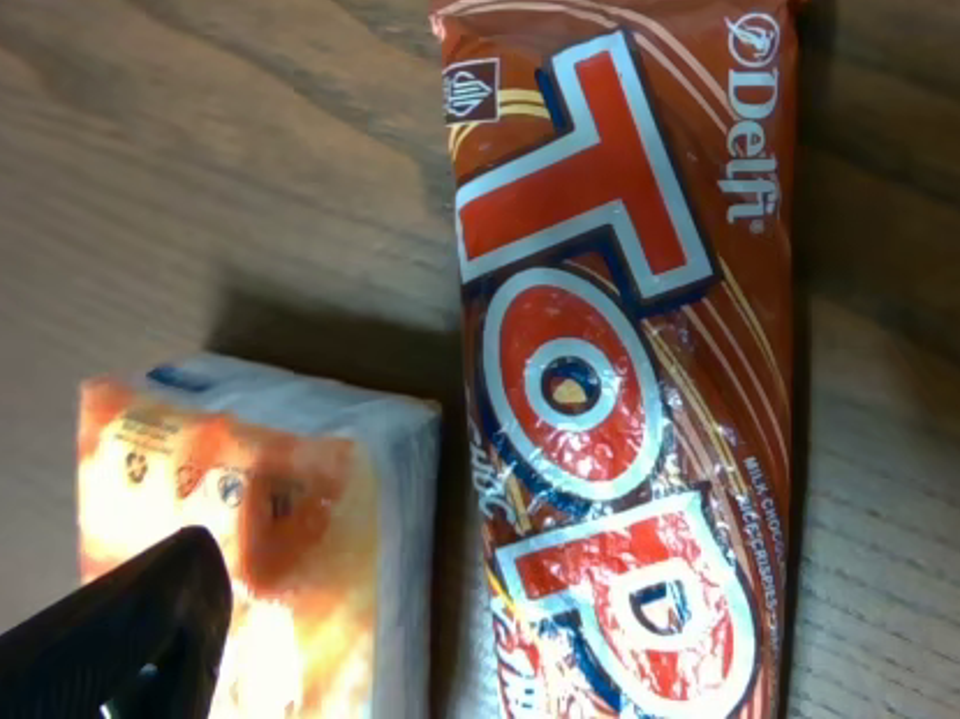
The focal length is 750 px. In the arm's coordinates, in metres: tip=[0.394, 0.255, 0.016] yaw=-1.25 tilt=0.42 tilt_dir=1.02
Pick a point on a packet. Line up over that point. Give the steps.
Packet: pixel (618, 79)
Where the gripper would land: (597, 549)
Gap right in the picture ~ 0.002 m
Gap up in the picture ~ 0.061 m
Picture right, in the arm's axes = (cos(yaw), sin(yaw)) = (cos(-1.25), sin(-1.25)) = (0.315, -0.949)
Picture up, in the arm's axes = (-sin(yaw), cos(yaw)) = (0.949, 0.315)
Move = gap right * picture right + gap up * picture up = 0.002 * (0.315, -0.949) + 0.061 * (0.949, 0.315) = (0.059, 0.017) m
New position = tip + move = (0.394, 0.255) + (0.059, 0.017) = (0.453, 0.272) m
Length of the move = sqrt(0.059**2 + 0.017**2) = 0.061 m
Already lined up (within 0.02 m)? 0.061 >= 0.02, so no
